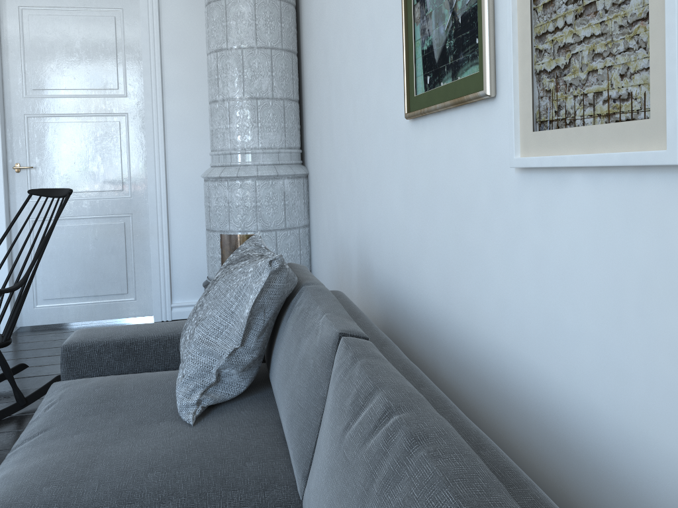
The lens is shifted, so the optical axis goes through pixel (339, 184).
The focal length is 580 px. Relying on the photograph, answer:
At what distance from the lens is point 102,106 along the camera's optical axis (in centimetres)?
410

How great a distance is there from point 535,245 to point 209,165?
11.1 feet

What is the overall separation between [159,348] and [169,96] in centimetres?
244

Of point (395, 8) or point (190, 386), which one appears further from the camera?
point (395, 8)

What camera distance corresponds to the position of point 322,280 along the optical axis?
350 cm

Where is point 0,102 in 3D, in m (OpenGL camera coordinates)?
(-2.27, 0.55, -3.91)

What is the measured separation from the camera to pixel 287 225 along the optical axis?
12.1ft

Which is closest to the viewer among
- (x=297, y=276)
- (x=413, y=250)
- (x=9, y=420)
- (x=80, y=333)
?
(x=413, y=250)

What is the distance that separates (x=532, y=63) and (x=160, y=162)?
3.43 m

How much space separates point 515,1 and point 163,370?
5.64ft

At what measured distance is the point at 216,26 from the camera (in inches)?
145

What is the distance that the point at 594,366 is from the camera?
95cm

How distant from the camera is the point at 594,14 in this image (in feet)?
3.00

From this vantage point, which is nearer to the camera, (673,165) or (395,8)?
(673,165)

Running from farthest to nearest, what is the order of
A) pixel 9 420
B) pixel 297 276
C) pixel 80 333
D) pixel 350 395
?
pixel 9 420
pixel 80 333
pixel 297 276
pixel 350 395

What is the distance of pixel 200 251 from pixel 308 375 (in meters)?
3.02

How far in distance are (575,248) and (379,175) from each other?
1.22 meters

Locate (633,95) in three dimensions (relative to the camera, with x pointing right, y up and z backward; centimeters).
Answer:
(42, 13, -84)

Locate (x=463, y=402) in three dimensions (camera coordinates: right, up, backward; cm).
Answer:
(32, -56, -149)

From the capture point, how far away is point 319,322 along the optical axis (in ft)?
4.74

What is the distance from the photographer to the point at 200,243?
4218mm

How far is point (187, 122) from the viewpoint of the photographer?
4173 mm

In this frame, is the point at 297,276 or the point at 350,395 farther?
the point at 297,276
